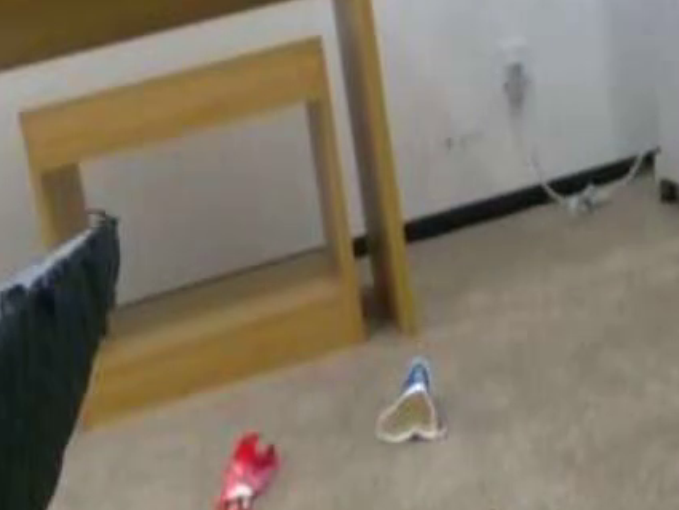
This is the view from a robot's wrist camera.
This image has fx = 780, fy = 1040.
Do you think pixel (146,194) or pixel (21,5) is closer to the camera? Reply in plain English.

pixel (21,5)

Estimate depth: pixel (267,368). Give it in meters. Reply in plain English.

Maybe 1.6 m.

Distance of pixel (539,267) from the lens? Give it in meters. Reply in plain English.

Around 1.8 m.

